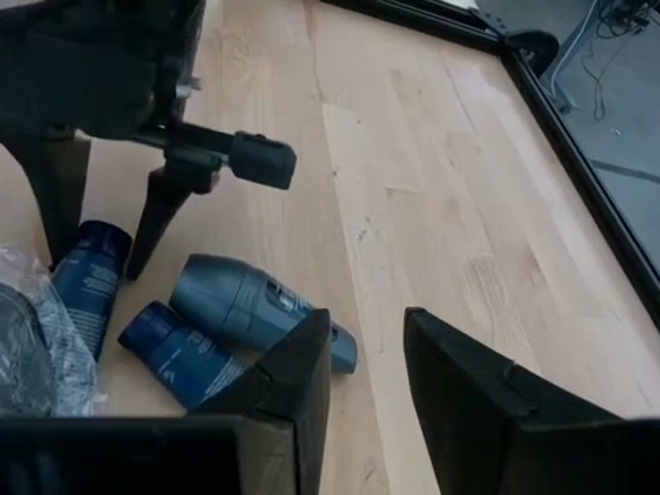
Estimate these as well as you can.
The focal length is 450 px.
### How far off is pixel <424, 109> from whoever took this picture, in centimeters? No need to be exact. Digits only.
48

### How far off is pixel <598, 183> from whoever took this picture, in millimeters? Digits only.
491

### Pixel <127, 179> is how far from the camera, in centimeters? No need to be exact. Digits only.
29

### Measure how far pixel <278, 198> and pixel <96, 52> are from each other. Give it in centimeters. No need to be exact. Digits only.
17

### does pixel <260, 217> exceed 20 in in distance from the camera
no

